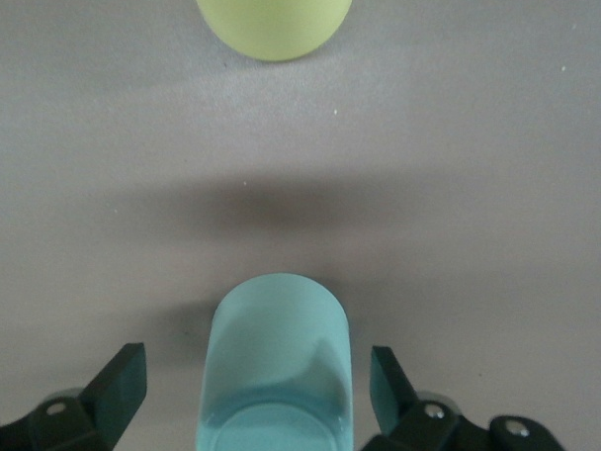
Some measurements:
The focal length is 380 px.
Q1. Relative to the gripper, how far over to the left or right is the mint-green cup at x=277, y=392 (cm)? Count right as positive.
A1. +0.7

